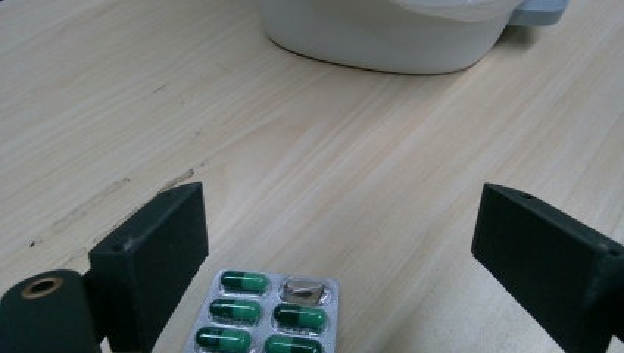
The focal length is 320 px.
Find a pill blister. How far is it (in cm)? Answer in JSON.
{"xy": [270, 312], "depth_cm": 12.9}
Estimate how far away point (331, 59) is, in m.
0.222
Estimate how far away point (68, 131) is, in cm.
20.8
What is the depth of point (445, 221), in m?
0.156
